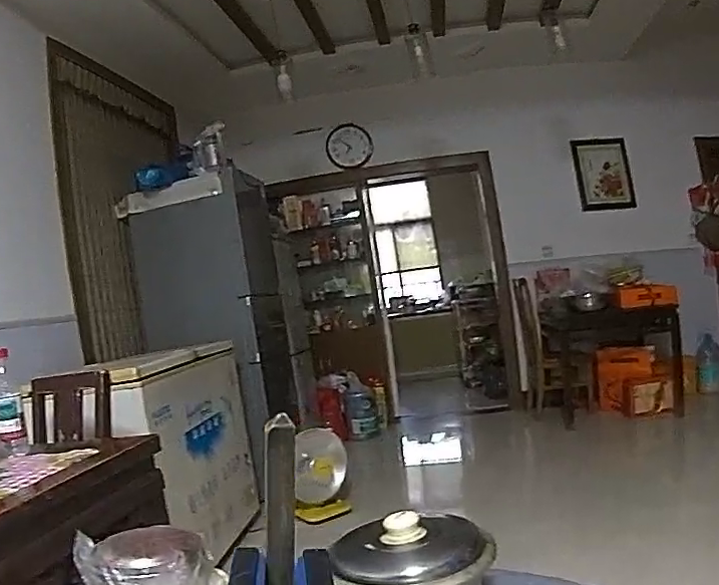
Question: Depth estimate for point (529, 117), please. Round it.
Answer: 4.8 m

Question: I want to know how far point (450, 394) is from point (419, 473). Round it.
Answer: 1.8 m

Question: Please tell me the depth of point (17, 239) as seen from the camera. Round it.
Answer: 2.3 m

Question: distance camera point (204, 79)
Round it.
Answer: 4.2 m

Question: How far are point (529, 117) and point (204, 79) from each other? Round it.
Answer: 2.5 m

